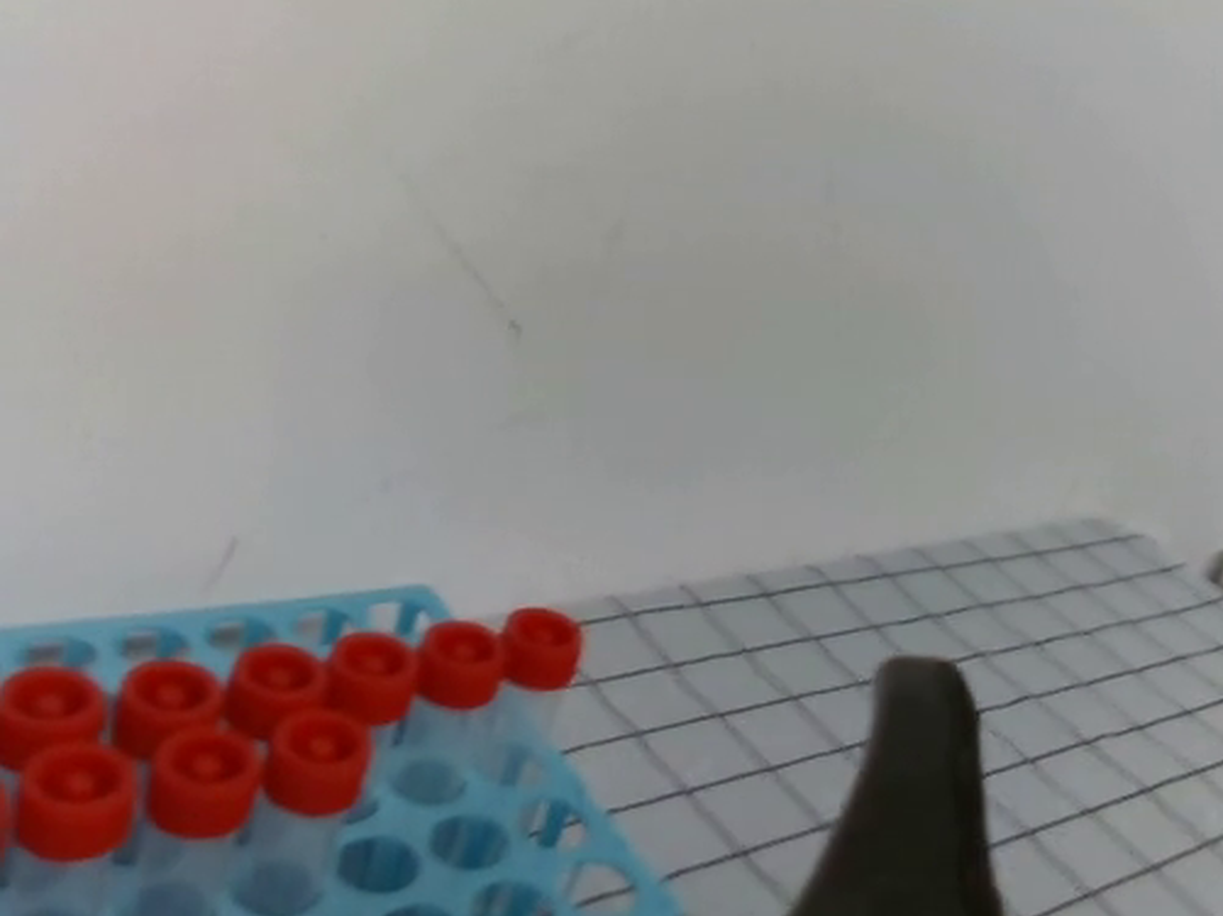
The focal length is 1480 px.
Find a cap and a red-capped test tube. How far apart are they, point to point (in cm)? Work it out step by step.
Cap: at (79, 787), depth ~ 37.9 cm
Red-capped test tube: at (203, 787), depth ~ 39.0 cm
Gap across the image ~ 2.7 cm
Depth gap = 39.0 - 37.9 = 1.1 cm
Straight-line distance = sqrt(gap across the image**2 + depth gap**2) = sqrt(2.7**2 + 1.1**2) = 2.9 cm
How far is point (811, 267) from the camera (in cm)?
73.0
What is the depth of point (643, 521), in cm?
73.9
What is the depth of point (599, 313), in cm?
65.7
